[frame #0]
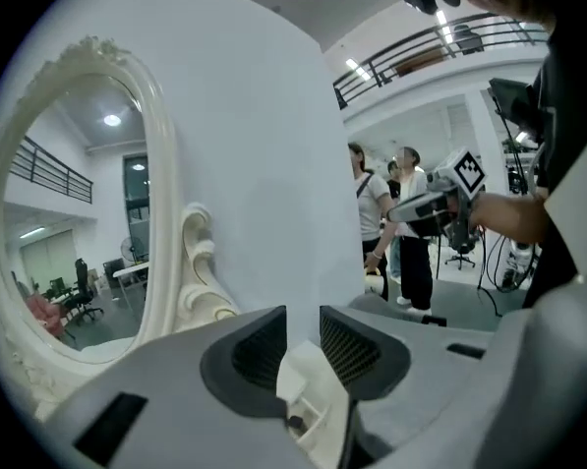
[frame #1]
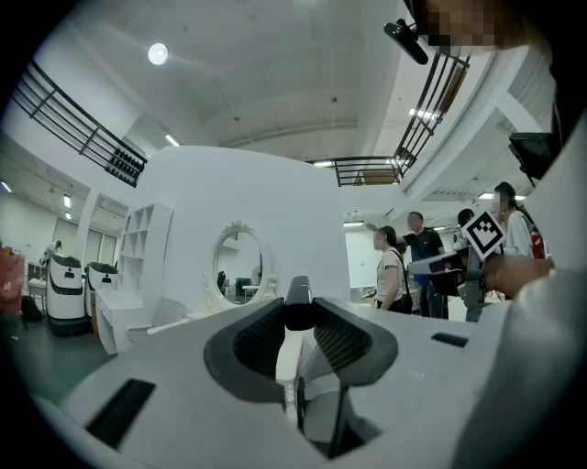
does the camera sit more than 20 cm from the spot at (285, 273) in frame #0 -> Yes.
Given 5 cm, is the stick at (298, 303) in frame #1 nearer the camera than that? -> No.
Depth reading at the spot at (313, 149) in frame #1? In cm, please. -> I'd say 492.8 cm.
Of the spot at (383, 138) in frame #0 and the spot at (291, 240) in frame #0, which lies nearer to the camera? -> The nearer one is the spot at (291, 240) in frame #0.
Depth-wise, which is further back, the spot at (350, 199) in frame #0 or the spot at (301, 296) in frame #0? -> The spot at (350, 199) in frame #0, I'd say.
